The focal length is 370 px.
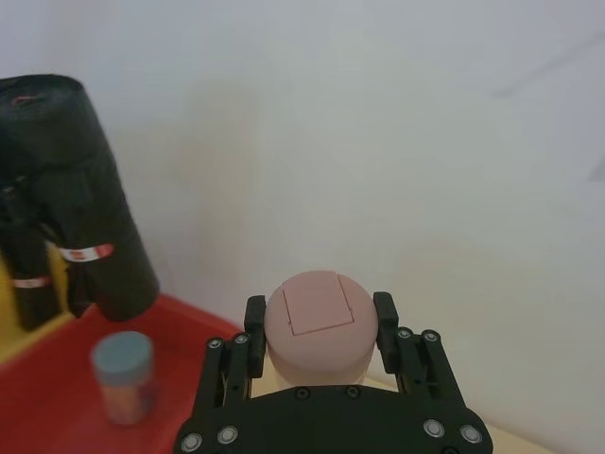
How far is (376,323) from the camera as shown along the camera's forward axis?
15.9cm

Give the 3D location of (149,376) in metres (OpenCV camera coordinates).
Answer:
(-0.144, 0.140, 0.345)

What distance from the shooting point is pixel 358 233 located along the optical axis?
0.316 m

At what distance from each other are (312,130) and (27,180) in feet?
0.631

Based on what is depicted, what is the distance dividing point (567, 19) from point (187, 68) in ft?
0.890

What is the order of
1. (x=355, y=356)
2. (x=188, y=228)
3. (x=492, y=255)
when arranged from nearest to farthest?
(x=355, y=356) < (x=492, y=255) < (x=188, y=228)

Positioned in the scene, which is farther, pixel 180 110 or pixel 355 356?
pixel 180 110

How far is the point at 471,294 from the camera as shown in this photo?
11.62 inches

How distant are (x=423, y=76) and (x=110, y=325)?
0.406 meters

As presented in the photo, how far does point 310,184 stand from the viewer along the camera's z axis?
1.038 ft

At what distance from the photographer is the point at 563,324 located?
0.274m

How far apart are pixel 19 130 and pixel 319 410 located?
0.559ft

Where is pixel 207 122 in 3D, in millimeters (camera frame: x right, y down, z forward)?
(-86, -93, 330)

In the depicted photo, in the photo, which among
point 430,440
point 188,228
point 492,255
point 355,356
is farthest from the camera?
point 188,228

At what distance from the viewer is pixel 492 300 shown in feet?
0.949

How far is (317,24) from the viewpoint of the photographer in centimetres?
26.5

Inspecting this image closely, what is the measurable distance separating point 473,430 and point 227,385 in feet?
0.252

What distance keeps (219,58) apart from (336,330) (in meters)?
0.250

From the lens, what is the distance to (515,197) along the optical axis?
0.254 metres

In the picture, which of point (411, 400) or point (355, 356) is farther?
point (355, 356)

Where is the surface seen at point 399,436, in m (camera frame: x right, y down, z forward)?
(0.024, 0.054, 0.095)

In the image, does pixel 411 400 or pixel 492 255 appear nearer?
pixel 411 400

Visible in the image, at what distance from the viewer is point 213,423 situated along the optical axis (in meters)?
0.102
